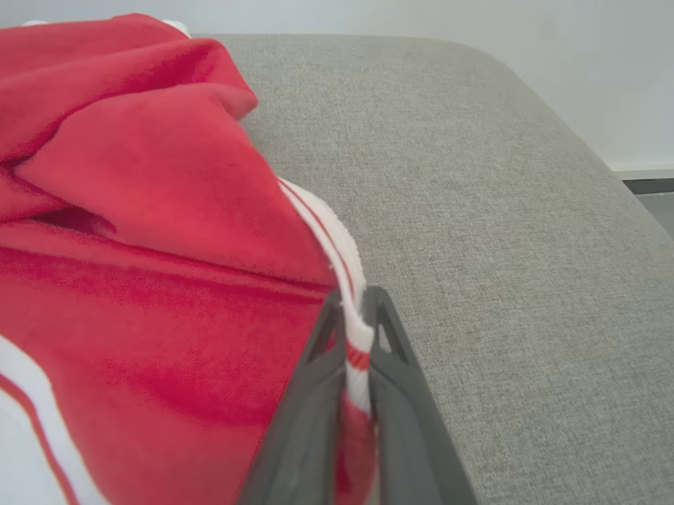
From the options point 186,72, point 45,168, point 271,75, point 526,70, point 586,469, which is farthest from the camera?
point 526,70

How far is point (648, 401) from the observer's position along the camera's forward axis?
140 millimetres

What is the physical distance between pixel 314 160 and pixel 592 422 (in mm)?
171

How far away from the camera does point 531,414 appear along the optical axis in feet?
0.441

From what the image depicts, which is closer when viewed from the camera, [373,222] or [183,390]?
[183,390]

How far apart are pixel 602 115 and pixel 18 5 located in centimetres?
74.9

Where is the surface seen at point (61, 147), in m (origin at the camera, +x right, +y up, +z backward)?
(-0.090, 0.034, -0.145)

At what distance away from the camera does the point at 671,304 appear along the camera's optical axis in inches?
6.81

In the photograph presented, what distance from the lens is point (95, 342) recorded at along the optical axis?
0.441ft

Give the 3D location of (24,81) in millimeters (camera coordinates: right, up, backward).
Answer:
(-107, 59, -152)

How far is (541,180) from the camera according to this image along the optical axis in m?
0.231

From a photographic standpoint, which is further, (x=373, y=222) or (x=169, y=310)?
(x=373, y=222)

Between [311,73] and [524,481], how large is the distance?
0.277 metres

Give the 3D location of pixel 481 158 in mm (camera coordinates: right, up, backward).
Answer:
(85, 55, -240)

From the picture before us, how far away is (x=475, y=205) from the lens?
0.682 feet

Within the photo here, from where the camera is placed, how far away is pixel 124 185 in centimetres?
14.0

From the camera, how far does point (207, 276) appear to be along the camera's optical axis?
0.479 feet

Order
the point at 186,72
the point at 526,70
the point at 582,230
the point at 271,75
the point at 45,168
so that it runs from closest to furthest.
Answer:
1. the point at 45,168
2. the point at 186,72
3. the point at 582,230
4. the point at 271,75
5. the point at 526,70

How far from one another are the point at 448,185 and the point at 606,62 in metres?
0.521

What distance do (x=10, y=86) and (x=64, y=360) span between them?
96mm

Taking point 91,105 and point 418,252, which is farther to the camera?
point 418,252

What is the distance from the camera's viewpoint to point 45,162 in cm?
14.4

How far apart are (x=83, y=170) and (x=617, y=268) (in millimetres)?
223
